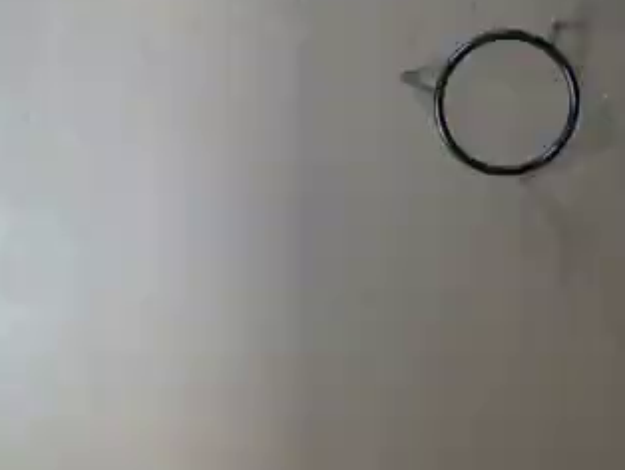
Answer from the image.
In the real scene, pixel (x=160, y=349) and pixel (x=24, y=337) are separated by 11.2 cm, point to point.
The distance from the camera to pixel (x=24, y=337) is 64.4 cm.
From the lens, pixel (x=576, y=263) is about 56.4 cm away.
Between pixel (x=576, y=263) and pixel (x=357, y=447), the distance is 22.7 cm.
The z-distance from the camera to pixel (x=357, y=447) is 62.1 cm.
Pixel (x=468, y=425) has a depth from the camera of 60.3 cm.
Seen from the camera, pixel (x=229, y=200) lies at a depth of 59.4 cm.
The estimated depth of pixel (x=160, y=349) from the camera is 62.9 cm.
